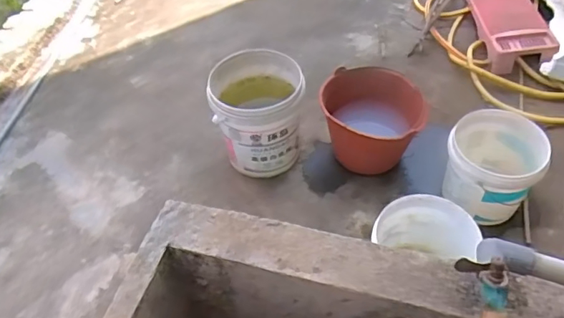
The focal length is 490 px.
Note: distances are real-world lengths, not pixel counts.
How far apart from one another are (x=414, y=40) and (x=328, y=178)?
0.84 metres

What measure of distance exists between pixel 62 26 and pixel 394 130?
1750 millimetres

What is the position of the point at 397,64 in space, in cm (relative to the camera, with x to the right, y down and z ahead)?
(47.1, -38.4, 201.8)

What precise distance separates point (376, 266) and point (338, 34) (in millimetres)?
1726

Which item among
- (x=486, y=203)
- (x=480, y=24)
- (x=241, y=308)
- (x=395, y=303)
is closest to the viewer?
(x=395, y=303)

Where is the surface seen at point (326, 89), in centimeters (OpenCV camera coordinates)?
(14.4, -22.9, 162.5)

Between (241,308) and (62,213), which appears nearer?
(241,308)

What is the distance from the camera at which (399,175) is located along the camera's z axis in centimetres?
171.6

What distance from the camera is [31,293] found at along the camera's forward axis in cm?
150.1

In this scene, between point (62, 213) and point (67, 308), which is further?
point (62, 213)

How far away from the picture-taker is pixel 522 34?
1986 millimetres

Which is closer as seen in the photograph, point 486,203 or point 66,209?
point 486,203

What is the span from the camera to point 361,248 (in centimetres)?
68.3

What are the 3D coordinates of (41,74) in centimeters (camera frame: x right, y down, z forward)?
(-106.5, -37.2, 218.9)

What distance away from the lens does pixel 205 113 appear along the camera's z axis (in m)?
2.00

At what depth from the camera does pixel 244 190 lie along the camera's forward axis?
5.504 ft

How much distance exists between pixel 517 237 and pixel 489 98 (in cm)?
63.6

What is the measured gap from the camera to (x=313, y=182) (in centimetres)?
169.8

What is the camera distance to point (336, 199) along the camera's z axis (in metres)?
1.64

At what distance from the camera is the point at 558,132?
180.3cm

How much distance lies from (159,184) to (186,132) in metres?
0.29

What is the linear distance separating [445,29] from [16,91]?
1.88 meters

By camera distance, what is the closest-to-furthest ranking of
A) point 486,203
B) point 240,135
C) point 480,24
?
1. point 486,203
2. point 240,135
3. point 480,24
